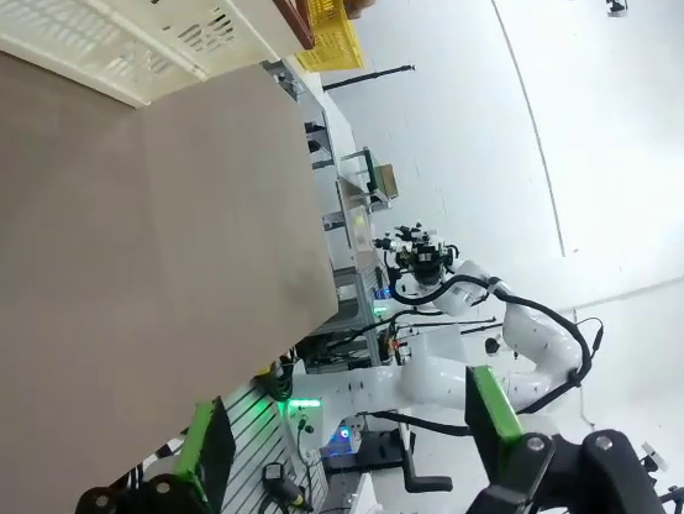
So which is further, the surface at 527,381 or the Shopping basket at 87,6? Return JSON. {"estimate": "surface at 527,381"}
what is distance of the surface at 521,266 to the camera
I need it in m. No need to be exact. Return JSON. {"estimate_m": 4.14}
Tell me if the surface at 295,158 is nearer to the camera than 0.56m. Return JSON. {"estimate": false}
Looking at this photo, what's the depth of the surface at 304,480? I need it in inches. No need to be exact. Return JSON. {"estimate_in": 41}
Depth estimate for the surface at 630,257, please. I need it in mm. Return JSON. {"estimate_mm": 3775}
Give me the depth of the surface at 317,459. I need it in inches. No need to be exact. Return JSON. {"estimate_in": 45}
